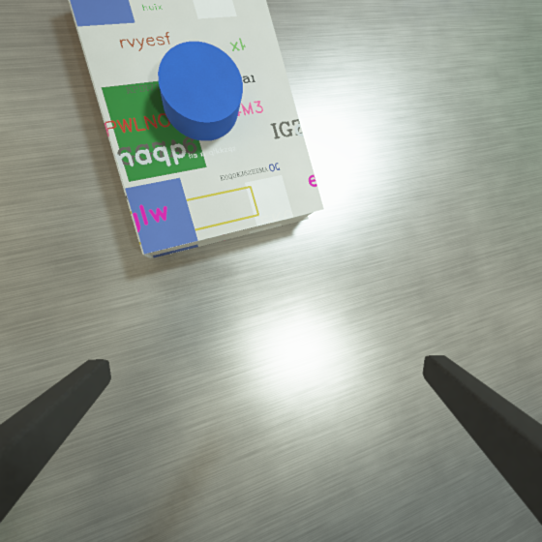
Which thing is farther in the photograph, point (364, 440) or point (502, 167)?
point (502, 167)

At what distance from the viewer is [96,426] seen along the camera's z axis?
0.202 m

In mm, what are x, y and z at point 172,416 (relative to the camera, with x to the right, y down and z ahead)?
(-72, 106, 214)

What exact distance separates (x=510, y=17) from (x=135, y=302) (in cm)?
46.7

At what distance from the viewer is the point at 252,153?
204 mm

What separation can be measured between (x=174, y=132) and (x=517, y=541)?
469 millimetres

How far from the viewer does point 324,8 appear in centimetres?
25.9

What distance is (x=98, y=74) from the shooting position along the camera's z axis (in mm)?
183

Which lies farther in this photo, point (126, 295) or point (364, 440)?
point (364, 440)

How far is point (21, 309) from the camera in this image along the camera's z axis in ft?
0.640

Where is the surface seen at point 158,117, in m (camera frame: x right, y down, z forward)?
(-0.073, -0.100, 0.190)

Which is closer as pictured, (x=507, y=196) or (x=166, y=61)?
(x=166, y=61)

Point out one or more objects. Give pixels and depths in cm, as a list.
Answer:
- cylinder [200, 90]: 17.4 cm
- book [176, 165]: 19.1 cm

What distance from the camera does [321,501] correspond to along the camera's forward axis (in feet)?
0.779

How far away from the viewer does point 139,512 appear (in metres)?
0.206

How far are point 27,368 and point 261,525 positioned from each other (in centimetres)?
20.5

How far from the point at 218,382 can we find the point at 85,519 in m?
0.121

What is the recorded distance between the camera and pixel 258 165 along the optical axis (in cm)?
20.4
